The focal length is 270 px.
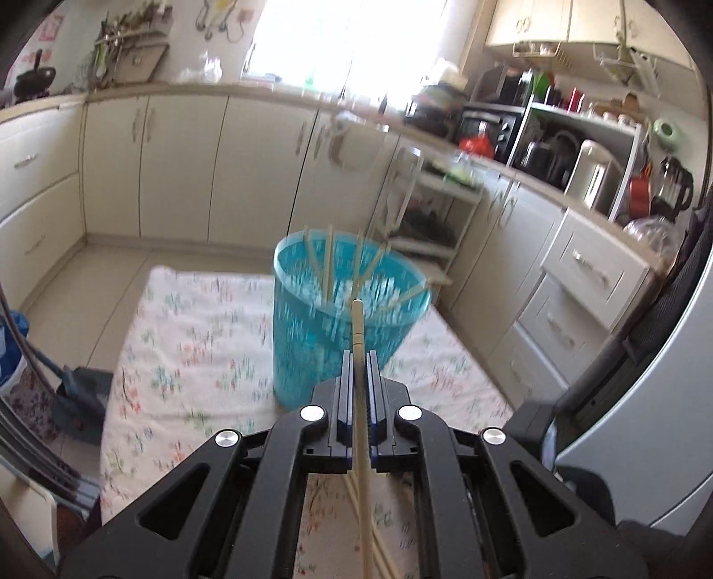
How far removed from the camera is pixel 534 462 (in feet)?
0.17

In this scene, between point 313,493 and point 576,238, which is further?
point 576,238

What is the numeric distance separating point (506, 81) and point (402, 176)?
37.55 inches

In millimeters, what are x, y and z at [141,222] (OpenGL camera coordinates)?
(-992, 313, -962)

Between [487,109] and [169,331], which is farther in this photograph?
[487,109]

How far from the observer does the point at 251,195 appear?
1.06 m

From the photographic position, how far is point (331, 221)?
1223mm

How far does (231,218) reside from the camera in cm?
110.1

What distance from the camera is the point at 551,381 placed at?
0.69 metres

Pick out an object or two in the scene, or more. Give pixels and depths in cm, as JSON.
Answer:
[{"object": "pale wooden chopstick", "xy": [358, 325], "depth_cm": 14.2}, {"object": "teal cut-out basket", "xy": [312, 352], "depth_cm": 19.7}]

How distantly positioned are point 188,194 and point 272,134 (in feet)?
1.45

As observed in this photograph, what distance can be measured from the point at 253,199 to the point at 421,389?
40.95 inches

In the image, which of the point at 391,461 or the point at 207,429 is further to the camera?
the point at 207,429

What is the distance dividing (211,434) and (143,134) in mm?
1200

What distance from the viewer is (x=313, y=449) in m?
0.07

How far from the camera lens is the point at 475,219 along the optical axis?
110.3 centimetres

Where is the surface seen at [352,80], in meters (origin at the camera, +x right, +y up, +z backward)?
(-0.011, 1.252, -1.292)

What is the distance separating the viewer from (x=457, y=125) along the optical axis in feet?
4.65
